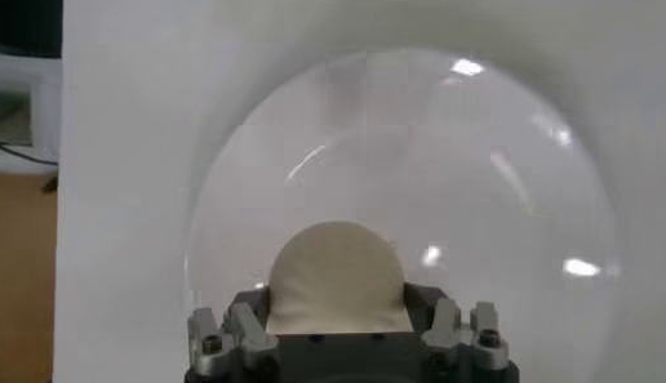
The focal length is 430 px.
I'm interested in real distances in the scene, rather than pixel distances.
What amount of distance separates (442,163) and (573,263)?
0.13 metres

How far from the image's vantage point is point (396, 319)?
0.737 ft

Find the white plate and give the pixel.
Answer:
(519,179)

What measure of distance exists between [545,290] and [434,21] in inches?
8.91

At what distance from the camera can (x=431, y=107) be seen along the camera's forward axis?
31.7 centimetres

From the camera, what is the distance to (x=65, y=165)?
0.31 m

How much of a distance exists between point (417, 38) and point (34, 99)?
2.563 feet

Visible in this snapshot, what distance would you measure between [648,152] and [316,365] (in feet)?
1.10

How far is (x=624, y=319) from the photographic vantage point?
0.34 m

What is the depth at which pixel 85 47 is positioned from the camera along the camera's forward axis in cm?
31.4

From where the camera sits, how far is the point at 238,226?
1.005ft

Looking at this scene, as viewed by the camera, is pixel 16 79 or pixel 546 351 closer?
pixel 546 351

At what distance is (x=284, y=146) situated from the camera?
30.7cm

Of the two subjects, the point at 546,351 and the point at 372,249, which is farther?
the point at 546,351

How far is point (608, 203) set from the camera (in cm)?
31.5

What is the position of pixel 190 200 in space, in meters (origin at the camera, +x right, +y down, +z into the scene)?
(-0.108, 0.007, 0.319)

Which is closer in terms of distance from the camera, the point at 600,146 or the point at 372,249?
the point at 372,249

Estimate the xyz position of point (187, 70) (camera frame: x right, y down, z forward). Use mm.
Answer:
(-109, -91, 319)
